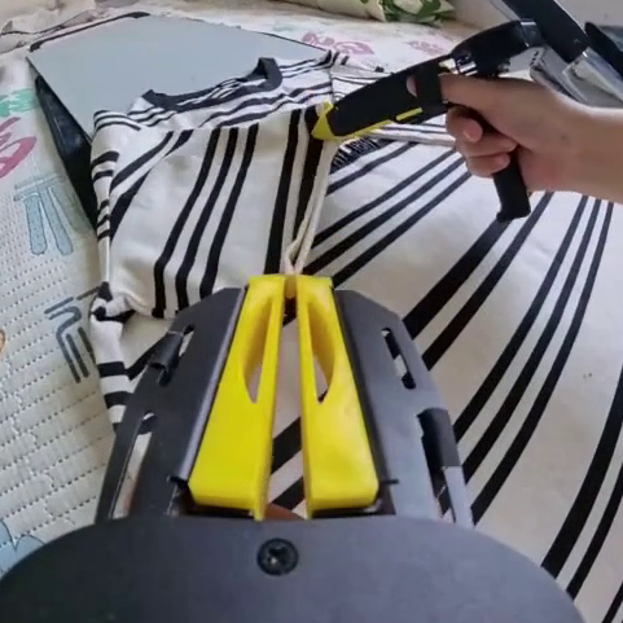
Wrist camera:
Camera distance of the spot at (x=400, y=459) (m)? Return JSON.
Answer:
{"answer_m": 0.070}
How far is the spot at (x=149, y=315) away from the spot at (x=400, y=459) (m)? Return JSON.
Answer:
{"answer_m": 0.227}
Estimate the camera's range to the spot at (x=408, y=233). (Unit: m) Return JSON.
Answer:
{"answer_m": 0.308}
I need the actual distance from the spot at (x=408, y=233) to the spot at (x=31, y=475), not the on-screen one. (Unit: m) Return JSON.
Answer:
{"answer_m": 0.342}
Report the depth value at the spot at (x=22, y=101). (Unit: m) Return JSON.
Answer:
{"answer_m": 0.528}
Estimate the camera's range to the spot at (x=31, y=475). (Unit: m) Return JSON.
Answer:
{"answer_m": 0.179}
